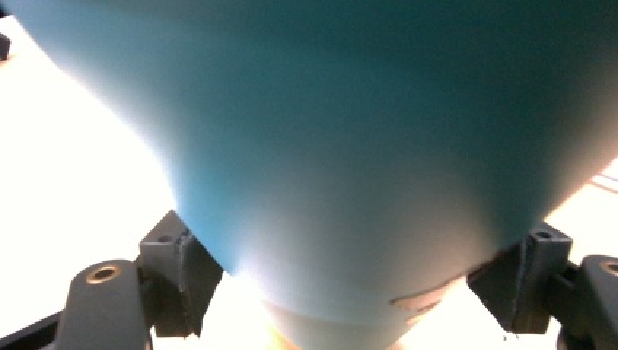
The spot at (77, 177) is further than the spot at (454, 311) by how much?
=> Roughly 2.6 inches
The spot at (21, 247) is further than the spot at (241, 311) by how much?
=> Roughly 1.2 inches
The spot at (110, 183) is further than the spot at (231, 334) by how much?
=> Roughly 2.5 inches
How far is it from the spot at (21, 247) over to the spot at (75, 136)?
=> Roughly 3.6 inches
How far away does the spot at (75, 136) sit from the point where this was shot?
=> Roughly 8.9 inches
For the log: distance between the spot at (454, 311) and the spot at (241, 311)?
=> Roughly 3.6 inches
